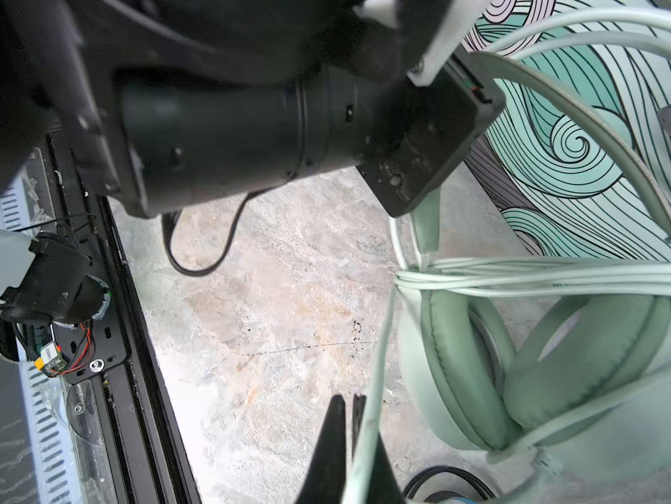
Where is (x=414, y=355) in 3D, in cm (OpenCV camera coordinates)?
(5.2, 6.3, 18.5)

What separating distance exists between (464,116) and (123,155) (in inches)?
4.48

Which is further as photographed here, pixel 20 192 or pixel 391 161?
pixel 20 192

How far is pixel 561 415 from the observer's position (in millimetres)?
149

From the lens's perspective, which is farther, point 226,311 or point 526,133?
point 526,133

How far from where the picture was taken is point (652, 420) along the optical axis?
0.433 ft

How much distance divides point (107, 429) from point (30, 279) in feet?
0.677

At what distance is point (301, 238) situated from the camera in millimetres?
532

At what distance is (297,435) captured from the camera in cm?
41.9

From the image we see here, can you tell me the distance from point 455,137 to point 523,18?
58.6 cm

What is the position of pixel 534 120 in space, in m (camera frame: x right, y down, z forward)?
(0.387, -0.239, 0.531)

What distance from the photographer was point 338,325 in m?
0.484

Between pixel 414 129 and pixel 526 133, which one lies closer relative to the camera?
pixel 414 129

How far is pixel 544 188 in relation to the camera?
55.6 centimetres

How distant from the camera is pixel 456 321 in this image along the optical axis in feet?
0.595

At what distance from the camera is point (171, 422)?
1.334 feet

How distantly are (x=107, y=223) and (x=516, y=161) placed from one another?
2.559 ft

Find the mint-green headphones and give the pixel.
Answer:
[544, 375]
